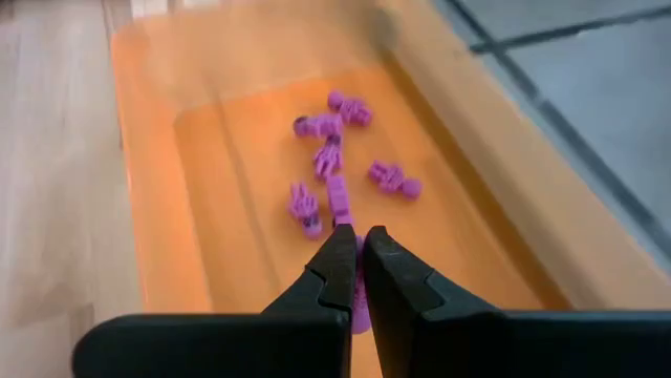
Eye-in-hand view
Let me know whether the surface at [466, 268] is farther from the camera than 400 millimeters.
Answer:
no
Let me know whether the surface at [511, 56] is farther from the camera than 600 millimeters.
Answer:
yes
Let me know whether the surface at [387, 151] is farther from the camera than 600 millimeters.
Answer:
no
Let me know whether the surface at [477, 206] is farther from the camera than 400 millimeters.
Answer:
no
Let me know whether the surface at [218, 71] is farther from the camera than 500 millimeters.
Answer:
no
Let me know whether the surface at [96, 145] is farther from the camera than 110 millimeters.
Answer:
yes
